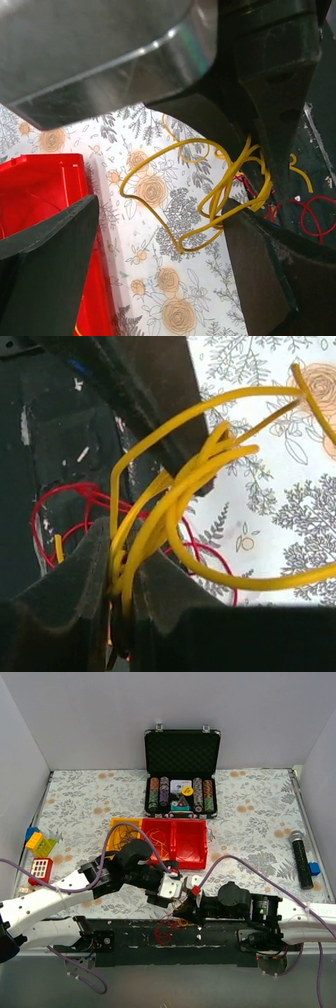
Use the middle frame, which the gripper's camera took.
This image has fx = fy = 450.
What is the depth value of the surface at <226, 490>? Looks like 28.7 centimetres.
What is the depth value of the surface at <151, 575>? Looks like 9.6 centimetres.
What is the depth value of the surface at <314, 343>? Looks like 31.2 centimetres.
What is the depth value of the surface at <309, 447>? Looks like 29.0 centimetres.
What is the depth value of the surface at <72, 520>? Looks like 29.4 centimetres.
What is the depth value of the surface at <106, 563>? Looks like 10.5 centimetres.
